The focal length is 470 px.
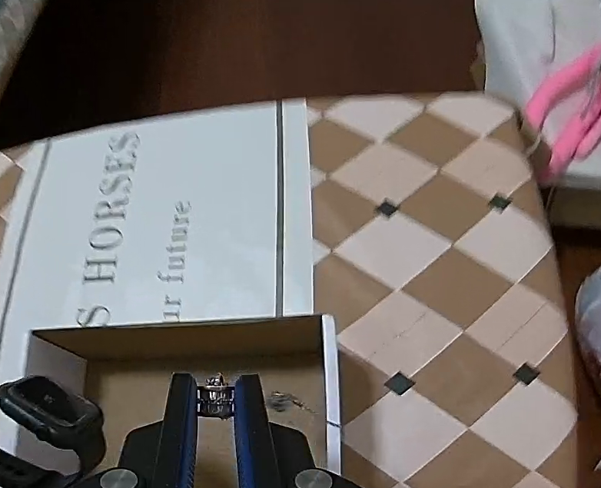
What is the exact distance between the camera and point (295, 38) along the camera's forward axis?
1082mm

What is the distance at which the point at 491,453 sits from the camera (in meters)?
0.25

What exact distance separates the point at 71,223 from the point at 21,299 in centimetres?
7.7

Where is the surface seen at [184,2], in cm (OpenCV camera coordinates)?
(-30.8, -70.7, 122.1)

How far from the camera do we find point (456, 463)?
0.25 m

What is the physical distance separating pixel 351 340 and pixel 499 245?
122mm

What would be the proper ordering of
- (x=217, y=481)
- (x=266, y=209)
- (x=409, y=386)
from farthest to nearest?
(x=266, y=209) → (x=409, y=386) → (x=217, y=481)

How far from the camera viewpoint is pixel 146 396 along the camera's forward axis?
28.7 centimetres

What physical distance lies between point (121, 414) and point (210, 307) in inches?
3.77

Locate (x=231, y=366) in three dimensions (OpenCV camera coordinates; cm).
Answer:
(-4.3, 7.8, 29.2)

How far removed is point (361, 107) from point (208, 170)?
135 mm

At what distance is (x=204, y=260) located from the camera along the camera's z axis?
0.33 m

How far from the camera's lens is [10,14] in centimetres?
60.1

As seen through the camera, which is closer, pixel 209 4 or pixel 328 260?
pixel 328 260

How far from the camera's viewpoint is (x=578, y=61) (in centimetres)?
65.9

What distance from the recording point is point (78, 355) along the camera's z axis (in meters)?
0.29

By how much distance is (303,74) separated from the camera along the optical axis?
102.0 centimetres

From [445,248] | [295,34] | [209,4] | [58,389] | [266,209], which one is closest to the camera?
[58,389]

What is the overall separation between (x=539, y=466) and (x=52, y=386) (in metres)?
0.27

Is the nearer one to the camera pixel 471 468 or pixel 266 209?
pixel 471 468

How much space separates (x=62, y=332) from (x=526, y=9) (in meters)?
0.90

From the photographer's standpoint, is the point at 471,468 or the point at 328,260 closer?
the point at 471,468

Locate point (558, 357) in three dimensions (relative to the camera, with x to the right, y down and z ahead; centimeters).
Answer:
(17.1, 6.9, 26.9)
